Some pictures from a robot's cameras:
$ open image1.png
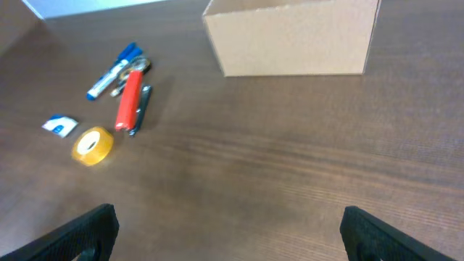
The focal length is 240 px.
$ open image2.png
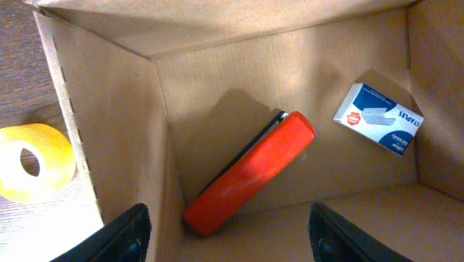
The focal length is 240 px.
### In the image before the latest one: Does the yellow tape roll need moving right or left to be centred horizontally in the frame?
right

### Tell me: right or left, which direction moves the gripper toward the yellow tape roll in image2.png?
left

